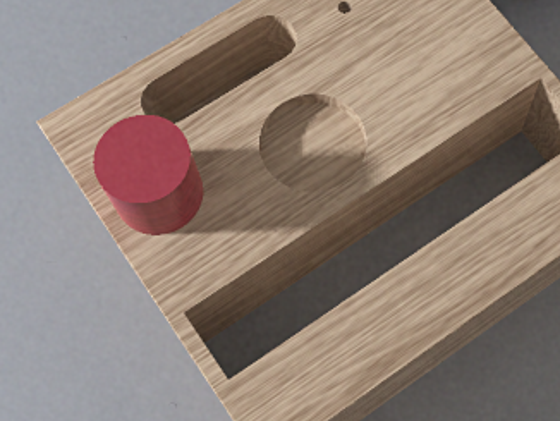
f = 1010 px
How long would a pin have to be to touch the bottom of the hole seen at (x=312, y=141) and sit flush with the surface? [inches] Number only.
0.3
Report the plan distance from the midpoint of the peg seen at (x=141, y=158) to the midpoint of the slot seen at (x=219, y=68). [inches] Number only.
2.2
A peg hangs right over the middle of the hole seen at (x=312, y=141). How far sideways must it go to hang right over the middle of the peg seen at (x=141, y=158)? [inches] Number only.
2.4
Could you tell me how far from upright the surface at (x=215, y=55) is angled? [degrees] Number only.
1
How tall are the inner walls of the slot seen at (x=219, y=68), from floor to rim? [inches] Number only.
1.5
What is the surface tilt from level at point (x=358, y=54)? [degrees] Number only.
0
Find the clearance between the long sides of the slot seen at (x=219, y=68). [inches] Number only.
0.8
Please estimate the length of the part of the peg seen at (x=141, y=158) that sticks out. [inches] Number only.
1.3
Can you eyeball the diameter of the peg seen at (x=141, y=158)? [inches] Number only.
1.3
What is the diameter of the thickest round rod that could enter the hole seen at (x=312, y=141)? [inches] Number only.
1.6
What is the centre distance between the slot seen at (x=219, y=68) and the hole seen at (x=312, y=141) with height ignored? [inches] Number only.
1.9
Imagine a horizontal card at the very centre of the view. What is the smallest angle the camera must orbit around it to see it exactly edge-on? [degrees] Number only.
69
